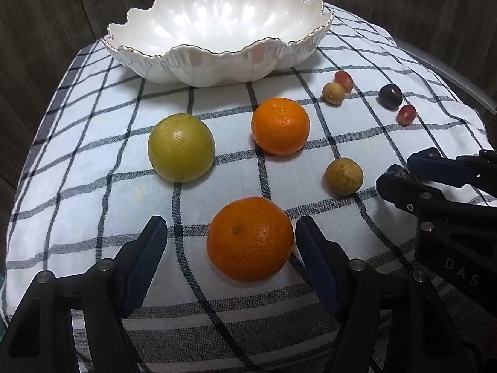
Q1. What horizontal direction, left or right, takes the white scalloped bowl at (229, 34) to the checked cloth at (89, 188) in this picture?
Options: right | left
A1. left

Q2. Please say whether the checked cloth at (89, 188) appears left or right of the large orange at (250, 233) in the photo.
Options: right | left
A2. left

Q3. To end up at the yellow-green fruit at (181, 143), should the checked cloth at (89, 188) be nudged left or right?
Options: right | left
A3. right

Q4. Picture-wise, is the white scalloped bowl at (229, 34) up or down from the checked cloth at (89, 188)?
Options: down | up
A4. up

